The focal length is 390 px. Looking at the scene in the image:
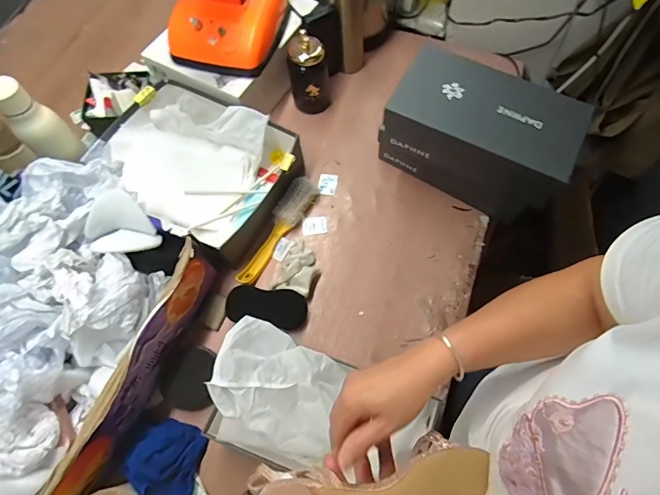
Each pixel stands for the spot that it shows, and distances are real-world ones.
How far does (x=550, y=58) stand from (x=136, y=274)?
3.025 feet

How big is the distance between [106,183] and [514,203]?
639 millimetres

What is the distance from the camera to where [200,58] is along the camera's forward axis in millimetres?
737

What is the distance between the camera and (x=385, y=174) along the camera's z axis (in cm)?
78.0

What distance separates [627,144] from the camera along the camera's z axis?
86.6 centimetres

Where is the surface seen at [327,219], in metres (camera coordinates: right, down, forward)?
(-0.002, -0.053, 0.750)

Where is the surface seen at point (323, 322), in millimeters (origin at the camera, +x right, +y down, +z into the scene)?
(-10, 131, 688)

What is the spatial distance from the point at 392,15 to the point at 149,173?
645 mm

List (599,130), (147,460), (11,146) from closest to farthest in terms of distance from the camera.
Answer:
1. (147,460)
2. (11,146)
3. (599,130)

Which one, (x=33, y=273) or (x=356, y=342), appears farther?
(x=356, y=342)

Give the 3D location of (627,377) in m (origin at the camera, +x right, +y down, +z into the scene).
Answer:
(0.185, 0.081, 0.226)

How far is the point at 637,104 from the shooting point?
0.755 meters

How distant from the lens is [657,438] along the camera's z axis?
0.192 meters

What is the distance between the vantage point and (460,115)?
23.09 inches

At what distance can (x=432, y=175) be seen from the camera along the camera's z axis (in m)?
0.709

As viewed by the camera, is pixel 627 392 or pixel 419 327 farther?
pixel 419 327

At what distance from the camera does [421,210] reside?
74.2 cm

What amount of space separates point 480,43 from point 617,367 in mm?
871

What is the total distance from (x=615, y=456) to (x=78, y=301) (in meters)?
0.574

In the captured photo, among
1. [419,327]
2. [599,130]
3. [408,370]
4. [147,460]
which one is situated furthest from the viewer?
[599,130]

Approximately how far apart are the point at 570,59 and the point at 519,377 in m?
0.753

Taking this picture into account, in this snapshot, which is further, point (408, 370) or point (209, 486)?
point (209, 486)

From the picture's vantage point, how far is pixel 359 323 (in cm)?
68.0
